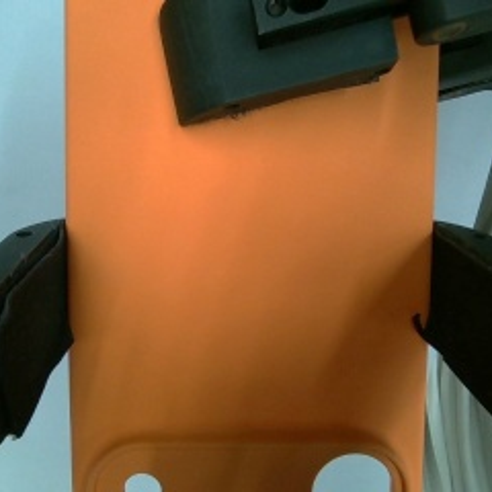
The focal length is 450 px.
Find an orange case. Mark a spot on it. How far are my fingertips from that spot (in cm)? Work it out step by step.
Where the fingertips would meet: at (237, 226), depth ≈ 10.8 cm
Orange case: at (249, 220), depth ≈ 8.4 cm
Ahead = object depth − fingertip depth = 8.4 − 10.8 = -2.4 cm
Right of the fingertips ≈ 0.1 cm
Down from the fingertips ≈ 0.0 cm
Total distance = √(ahead² + right² + down²) = √((-2.4)² + 0.1² + 0.0²) = 2.4 cm
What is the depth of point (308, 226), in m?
0.084
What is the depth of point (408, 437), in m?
0.090
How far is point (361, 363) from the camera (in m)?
0.087
